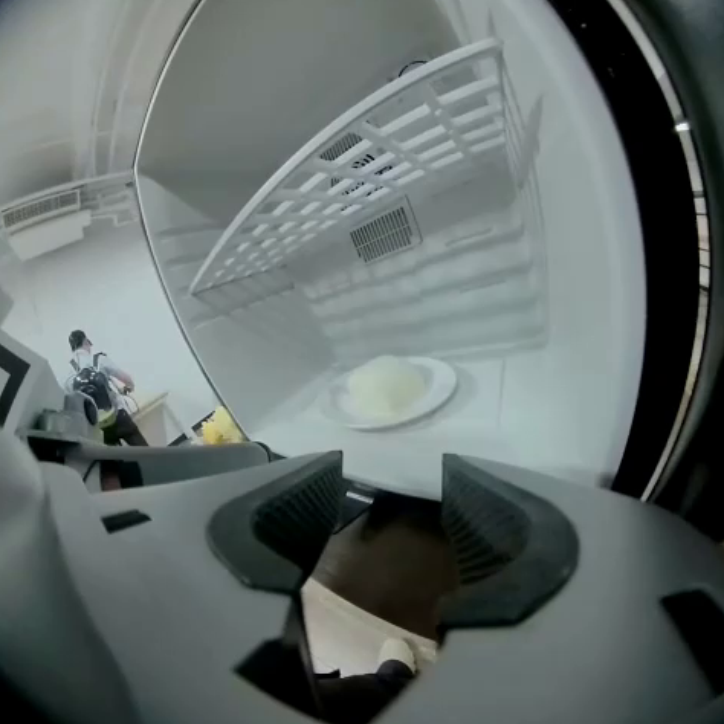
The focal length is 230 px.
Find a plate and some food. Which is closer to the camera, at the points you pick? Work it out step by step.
Plate: pixel (339, 408), depth ~ 25.8 cm
Food: pixel (387, 387), depth ~ 22.5 cm
Comparison: 22.5 < 25.8
Answer: food
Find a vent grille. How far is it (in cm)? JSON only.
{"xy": [393, 231], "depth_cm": 28.4}
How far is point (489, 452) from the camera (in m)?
0.148
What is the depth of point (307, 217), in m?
0.190
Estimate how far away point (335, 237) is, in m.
0.323
